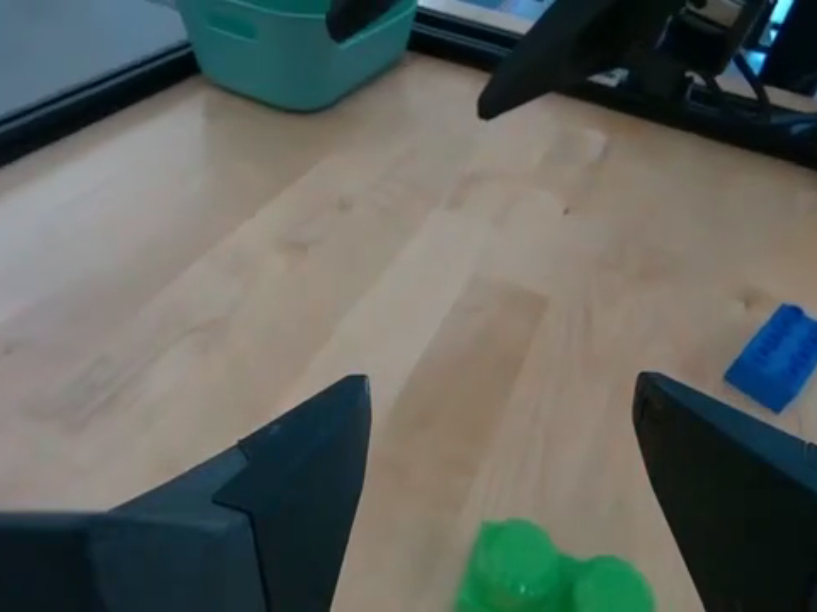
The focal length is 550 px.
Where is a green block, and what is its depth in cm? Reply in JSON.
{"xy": [521, 578], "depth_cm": 17.2}
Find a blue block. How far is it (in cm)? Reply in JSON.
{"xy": [778, 359], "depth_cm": 28.2}
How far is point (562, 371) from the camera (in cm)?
28.2
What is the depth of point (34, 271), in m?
0.285
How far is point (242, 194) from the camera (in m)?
0.353
